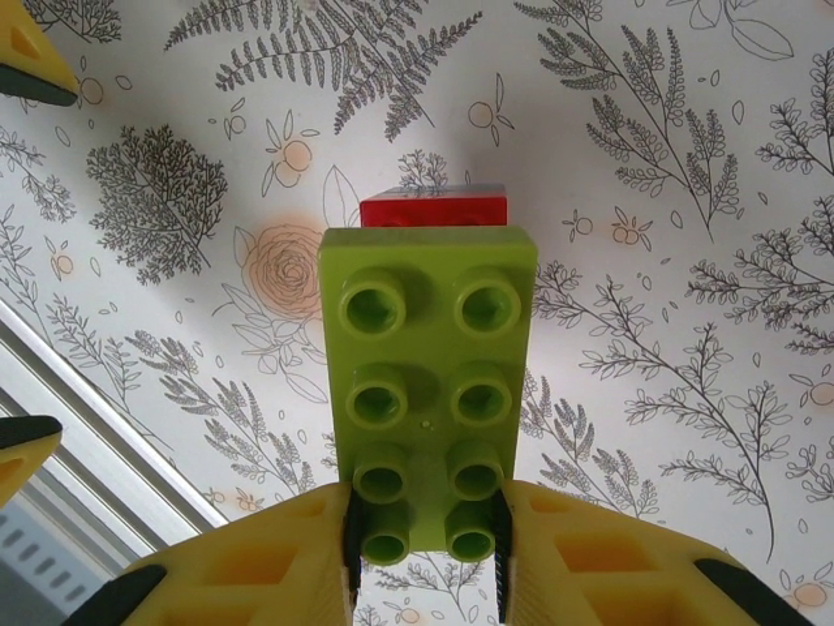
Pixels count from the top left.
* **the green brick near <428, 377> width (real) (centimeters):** 3.1
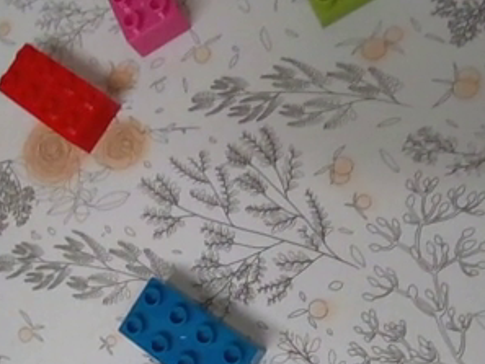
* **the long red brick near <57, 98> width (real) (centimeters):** 3.1
